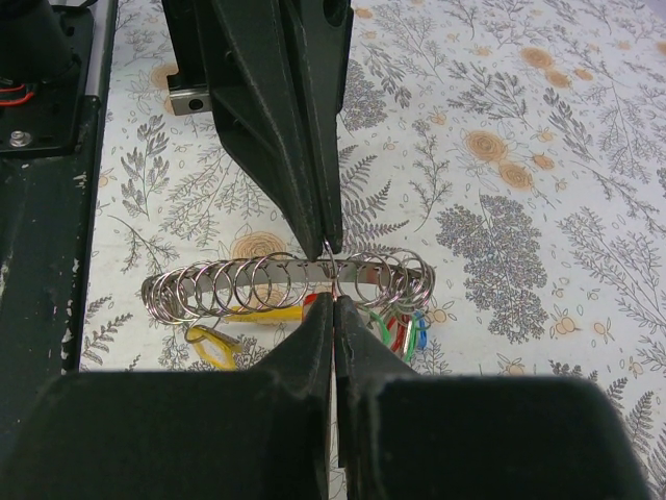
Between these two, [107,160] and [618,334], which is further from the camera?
[107,160]

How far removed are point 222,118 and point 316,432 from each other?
0.495ft

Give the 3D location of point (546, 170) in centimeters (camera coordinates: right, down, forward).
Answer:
(19.3, -7.7, 37.1)

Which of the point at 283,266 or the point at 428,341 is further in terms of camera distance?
the point at 428,341

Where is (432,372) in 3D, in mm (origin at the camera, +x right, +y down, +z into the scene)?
(61, 75, 261)

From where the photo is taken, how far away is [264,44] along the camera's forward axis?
0.125m

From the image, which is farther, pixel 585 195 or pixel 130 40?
pixel 130 40

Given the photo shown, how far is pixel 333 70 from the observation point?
5.28 inches

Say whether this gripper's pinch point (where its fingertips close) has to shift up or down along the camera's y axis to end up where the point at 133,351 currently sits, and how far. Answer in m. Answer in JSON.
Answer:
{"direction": "down", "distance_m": 0.040}

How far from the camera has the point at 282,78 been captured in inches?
5.08

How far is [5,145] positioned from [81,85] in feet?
0.270

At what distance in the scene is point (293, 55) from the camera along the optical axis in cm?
13.0

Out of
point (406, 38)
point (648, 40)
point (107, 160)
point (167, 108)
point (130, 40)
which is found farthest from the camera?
point (648, 40)

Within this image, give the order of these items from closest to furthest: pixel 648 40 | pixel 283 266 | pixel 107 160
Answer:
pixel 283 266 < pixel 107 160 < pixel 648 40

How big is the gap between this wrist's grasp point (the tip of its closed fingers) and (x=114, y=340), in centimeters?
17.1

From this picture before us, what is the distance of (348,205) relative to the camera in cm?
32.4

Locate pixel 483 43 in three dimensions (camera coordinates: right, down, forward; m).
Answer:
(0.171, -0.247, 0.471)

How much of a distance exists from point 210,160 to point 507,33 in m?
0.396

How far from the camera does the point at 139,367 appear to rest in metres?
0.242

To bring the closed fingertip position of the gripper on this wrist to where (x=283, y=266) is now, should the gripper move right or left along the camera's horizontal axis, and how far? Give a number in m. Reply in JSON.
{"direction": "left", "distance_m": 0.020}

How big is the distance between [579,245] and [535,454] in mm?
351

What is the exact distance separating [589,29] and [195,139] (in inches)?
20.31

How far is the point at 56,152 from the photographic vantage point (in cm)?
31.2

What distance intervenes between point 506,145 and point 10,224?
0.408m

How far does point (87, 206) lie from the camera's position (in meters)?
0.295

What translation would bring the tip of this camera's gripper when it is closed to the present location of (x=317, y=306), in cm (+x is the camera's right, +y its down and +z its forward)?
(-0.5, -0.2, -1.9)

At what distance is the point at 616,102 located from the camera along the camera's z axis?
440mm
